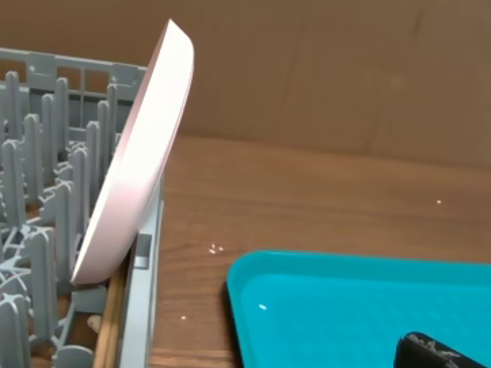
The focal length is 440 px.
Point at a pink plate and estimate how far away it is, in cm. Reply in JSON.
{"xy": [140, 156], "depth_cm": 22.7}
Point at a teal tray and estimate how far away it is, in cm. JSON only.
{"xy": [327, 308], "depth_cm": 35.0}
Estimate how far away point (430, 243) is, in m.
0.462
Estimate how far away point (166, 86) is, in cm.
23.2
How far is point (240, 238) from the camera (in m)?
0.423
